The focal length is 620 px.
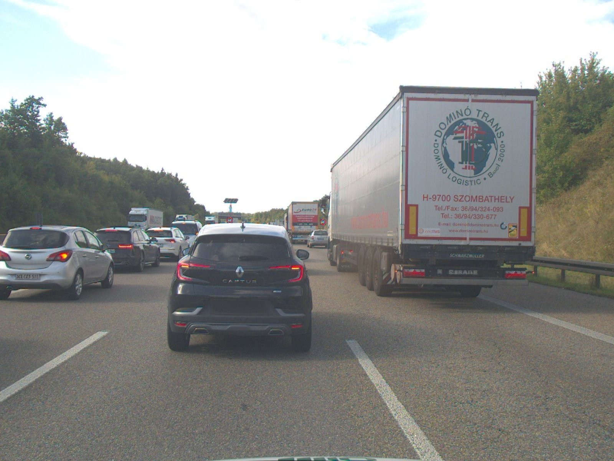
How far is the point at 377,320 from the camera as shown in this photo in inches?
416

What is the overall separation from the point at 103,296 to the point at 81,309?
1.99 metres

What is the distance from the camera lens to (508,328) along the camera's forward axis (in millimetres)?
9784

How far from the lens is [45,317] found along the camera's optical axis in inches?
409

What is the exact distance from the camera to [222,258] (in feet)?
23.7

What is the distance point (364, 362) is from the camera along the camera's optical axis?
716cm

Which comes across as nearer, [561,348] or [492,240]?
[561,348]

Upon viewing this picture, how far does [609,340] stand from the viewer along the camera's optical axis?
8.88m

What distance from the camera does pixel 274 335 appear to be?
23.3 feet

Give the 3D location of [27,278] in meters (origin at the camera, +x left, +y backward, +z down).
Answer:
(5.51, -12.09, 0.90)

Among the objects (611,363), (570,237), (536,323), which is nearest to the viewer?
(611,363)

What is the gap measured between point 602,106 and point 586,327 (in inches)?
1664

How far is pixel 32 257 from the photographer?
39.7 ft

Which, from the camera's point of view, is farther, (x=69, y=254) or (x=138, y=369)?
(x=69, y=254)

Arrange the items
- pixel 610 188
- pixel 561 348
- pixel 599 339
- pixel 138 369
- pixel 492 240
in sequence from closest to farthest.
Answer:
pixel 138 369 → pixel 561 348 → pixel 599 339 → pixel 492 240 → pixel 610 188

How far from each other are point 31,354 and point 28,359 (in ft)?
0.99

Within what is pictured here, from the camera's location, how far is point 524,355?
7718mm

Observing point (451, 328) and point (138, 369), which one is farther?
point (451, 328)

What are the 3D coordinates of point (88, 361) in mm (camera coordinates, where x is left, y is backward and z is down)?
(2497, -7026, 1423)

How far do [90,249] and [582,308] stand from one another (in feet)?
34.2

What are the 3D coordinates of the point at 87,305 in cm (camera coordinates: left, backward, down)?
(423, -1187, 139)

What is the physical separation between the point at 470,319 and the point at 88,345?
6.44 metres

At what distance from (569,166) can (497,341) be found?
97.5 feet
